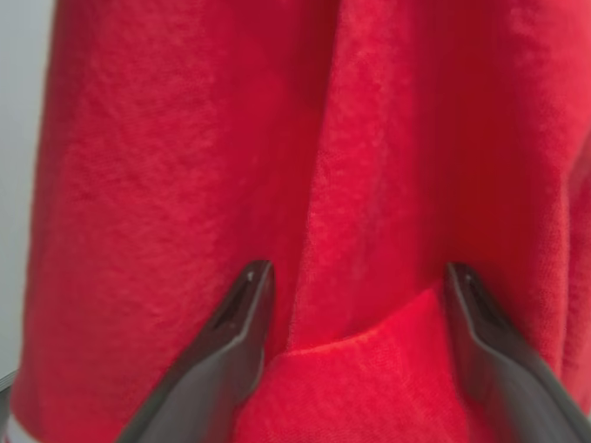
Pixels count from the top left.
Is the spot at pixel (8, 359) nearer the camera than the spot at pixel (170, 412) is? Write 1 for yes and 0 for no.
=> 0
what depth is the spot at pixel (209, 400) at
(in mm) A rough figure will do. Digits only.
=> 75
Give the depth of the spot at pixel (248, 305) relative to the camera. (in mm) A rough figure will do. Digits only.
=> 94
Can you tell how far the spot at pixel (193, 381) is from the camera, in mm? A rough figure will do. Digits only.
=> 77
